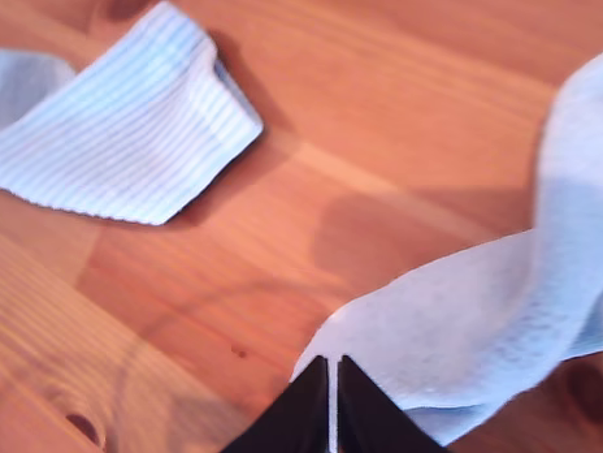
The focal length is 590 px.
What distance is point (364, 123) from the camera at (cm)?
~19.6 centimetres
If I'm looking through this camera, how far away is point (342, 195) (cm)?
~19.5 centimetres
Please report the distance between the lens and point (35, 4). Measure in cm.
~27.4 centimetres
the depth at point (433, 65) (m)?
~0.189 metres
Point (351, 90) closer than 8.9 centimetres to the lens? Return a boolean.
false
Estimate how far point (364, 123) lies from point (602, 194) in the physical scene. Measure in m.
~0.080 metres
